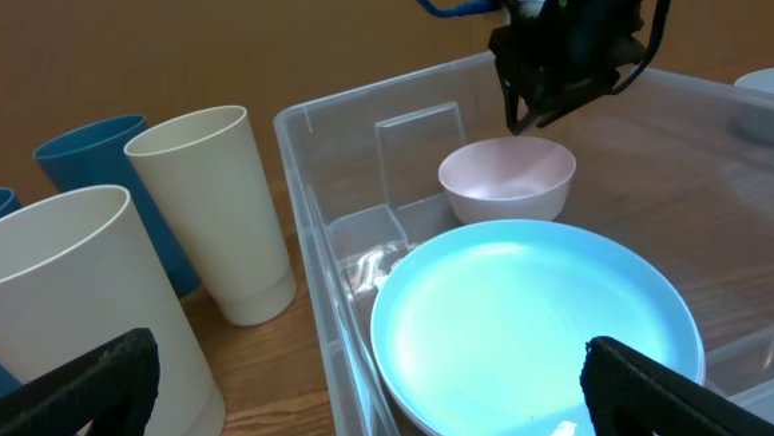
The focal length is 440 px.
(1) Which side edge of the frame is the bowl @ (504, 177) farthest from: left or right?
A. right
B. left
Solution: B. left
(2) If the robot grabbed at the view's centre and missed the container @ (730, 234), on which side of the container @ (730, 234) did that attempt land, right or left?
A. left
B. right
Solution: A. left
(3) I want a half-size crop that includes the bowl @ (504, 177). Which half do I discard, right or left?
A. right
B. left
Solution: B. left
